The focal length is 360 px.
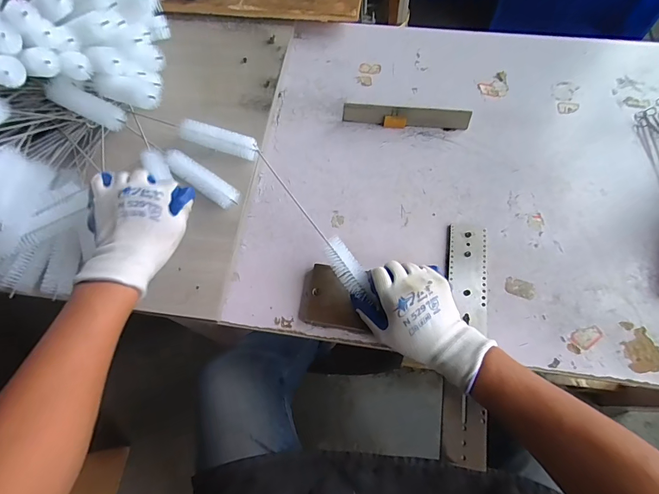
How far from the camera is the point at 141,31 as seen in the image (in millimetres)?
523

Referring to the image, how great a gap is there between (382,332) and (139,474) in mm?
1000

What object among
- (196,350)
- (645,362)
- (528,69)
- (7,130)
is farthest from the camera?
(196,350)

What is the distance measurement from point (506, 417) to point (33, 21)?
2.212 ft

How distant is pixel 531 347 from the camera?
1.485 feet

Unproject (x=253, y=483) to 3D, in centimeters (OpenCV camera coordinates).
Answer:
(-9.6, 29.8, 45.9)

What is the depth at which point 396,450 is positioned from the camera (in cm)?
100.3

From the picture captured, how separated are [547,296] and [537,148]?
23.4 centimetres

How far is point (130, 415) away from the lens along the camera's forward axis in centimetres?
104.2

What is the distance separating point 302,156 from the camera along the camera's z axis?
1.910 ft

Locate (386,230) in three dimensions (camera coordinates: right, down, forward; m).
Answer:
(0.081, -0.024, 0.523)

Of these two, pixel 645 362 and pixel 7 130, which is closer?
pixel 645 362

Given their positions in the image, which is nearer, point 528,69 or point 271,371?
point 271,371

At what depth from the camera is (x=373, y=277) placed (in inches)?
16.66

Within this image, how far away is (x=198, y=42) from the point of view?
2.231 feet

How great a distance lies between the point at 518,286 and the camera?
0.481 meters

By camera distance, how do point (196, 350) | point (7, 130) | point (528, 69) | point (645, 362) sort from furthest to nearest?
point (196, 350)
point (528, 69)
point (7, 130)
point (645, 362)

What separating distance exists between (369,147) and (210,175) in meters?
0.250

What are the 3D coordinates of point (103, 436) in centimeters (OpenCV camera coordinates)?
(-62.6, 52.5, 101.2)

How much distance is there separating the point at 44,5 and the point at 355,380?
3.456ft

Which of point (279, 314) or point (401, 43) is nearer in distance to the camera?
point (279, 314)

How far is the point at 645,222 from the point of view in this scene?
515mm

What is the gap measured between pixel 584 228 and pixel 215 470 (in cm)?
59.8
